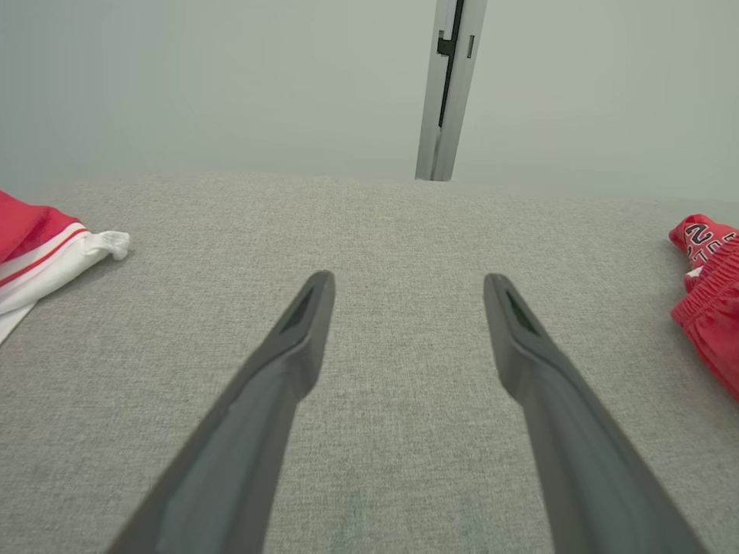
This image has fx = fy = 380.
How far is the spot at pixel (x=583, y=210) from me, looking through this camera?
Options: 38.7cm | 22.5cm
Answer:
38.7cm
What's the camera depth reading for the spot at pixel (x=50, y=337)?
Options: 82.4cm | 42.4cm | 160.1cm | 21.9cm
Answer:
21.9cm
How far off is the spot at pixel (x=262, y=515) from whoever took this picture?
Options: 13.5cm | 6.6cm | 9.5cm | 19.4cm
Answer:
6.6cm
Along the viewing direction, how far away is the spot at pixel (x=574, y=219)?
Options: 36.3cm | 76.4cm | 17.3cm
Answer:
36.3cm
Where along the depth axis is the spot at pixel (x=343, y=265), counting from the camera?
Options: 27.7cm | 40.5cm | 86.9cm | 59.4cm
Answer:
27.7cm
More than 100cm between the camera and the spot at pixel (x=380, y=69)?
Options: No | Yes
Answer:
No
